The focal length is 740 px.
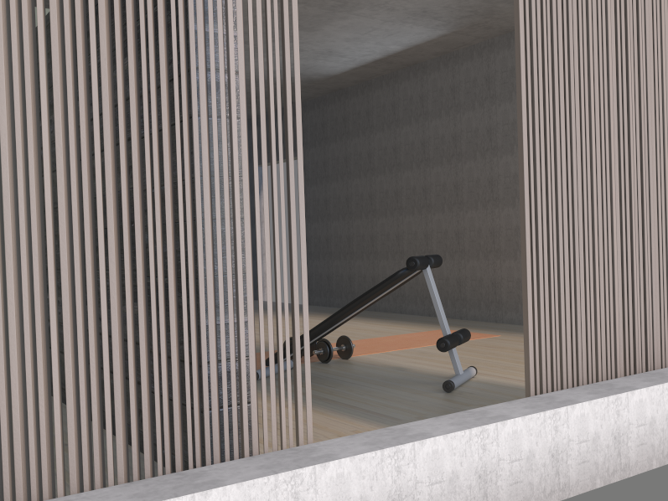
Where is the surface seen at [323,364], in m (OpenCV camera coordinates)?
(-0.07, 0.79, 5.13)

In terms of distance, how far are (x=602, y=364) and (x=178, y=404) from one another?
1.76 meters

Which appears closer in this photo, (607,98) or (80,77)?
(80,77)

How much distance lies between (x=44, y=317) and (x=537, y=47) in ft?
6.38

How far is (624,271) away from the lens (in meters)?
2.99

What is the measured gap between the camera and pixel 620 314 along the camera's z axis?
2.97m

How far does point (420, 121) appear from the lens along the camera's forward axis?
8.10 m

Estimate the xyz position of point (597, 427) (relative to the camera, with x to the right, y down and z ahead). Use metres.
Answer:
(0.92, 0.62, 2.56)

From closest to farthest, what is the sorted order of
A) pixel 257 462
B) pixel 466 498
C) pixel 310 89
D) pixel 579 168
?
1. pixel 257 462
2. pixel 466 498
3. pixel 579 168
4. pixel 310 89

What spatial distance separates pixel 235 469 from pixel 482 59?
614 cm

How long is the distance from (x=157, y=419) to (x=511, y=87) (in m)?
5.84

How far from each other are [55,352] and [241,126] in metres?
0.76

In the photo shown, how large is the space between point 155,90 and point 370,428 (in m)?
1.95

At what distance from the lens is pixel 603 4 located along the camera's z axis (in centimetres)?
293

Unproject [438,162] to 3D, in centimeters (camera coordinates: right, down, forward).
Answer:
(111, -94, 787)

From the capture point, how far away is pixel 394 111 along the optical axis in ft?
27.8

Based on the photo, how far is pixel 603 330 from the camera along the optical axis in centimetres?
291

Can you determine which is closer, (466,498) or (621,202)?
(466,498)

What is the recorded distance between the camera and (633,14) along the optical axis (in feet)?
10.00

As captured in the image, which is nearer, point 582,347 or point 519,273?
point 582,347

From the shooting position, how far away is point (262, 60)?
209cm

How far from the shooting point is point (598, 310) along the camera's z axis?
2893 mm

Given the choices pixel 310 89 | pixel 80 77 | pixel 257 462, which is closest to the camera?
pixel 80 77
